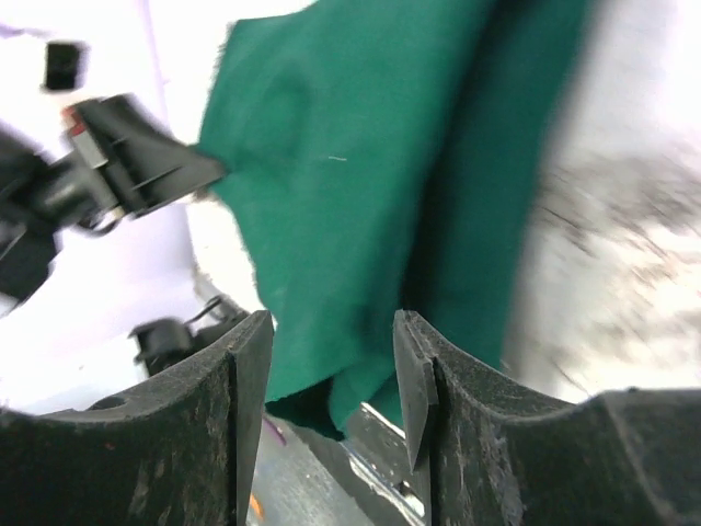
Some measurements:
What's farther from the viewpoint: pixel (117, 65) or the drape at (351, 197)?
Pixel (117, 65)
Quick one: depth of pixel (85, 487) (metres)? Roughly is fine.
Roughly 0.05 metres
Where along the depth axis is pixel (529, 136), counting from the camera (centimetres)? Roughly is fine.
Roughly 19 centimetres
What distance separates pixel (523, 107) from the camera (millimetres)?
Roughly 184 millimetres
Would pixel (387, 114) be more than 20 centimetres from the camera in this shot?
No
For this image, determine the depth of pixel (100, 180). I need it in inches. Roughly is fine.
Roughly 14 inches
